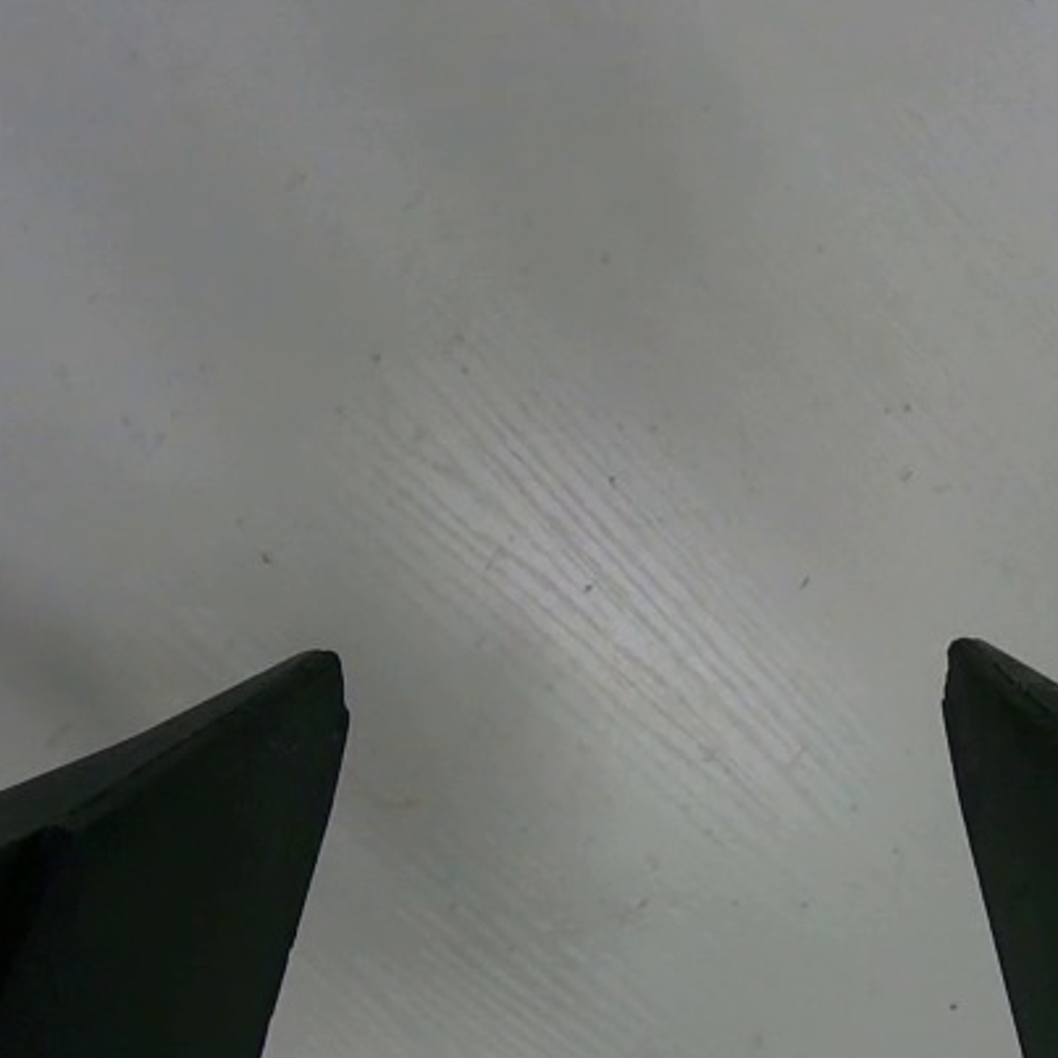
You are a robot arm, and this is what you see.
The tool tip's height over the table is eleven centimetres.
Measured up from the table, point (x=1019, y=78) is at zero centimetres.
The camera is twenty-five centimetres above the table.
